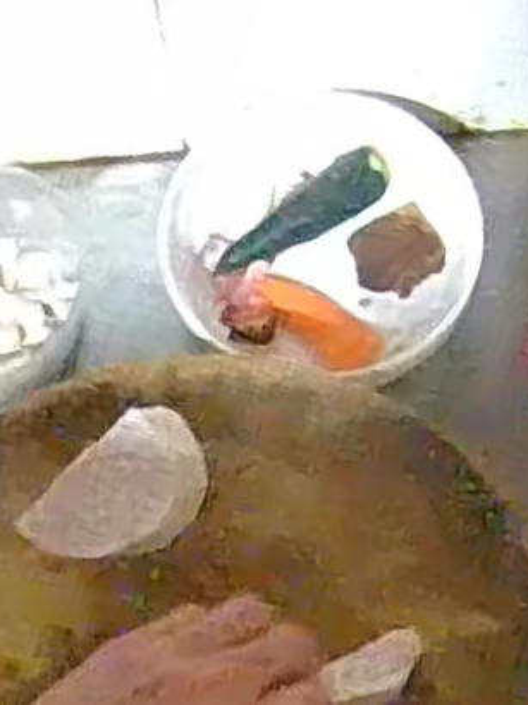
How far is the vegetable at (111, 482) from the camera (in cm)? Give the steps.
Edge pixels: (44, 552), (185, 418)
Physical span ≈ 9.3 cm
Span in the image = √((185 − 44)² + (552 − 418)²) = 195 px
Focal length ≈ 1230 px
Depth = focal length × physical span ÷ span in the image = 1230 × 9.3 ÷ 195 = 58.7 cm
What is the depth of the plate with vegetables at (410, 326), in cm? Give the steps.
Edge pixels: (156, 236), (484, 236)
Physical span ≈ 19.7 cm
Span in the image = 484 − 156 = 328 px
Depth = focal length × physical span ÷ span in the image = 1230 × 19.7 ÷ 328 = 73.9 cm
